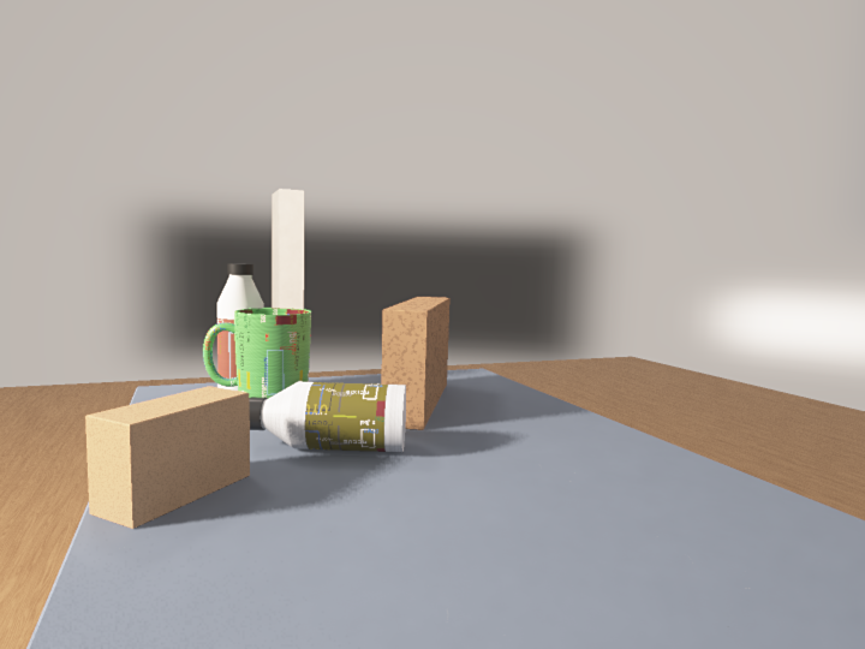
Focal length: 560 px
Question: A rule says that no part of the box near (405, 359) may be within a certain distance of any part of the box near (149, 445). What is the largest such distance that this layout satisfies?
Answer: 0.165 m.

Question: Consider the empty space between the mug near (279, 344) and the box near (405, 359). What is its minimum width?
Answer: 0.099 m.

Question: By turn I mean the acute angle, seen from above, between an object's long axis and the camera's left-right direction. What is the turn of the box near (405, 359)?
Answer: 82°.

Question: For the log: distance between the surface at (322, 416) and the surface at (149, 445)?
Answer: 0.150 m.

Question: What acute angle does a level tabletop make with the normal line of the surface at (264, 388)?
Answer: 3°.

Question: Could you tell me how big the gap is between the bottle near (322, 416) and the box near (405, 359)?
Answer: 0.034 m.

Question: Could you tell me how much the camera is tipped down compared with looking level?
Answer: 6°.

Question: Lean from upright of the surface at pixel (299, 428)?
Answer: 7°.

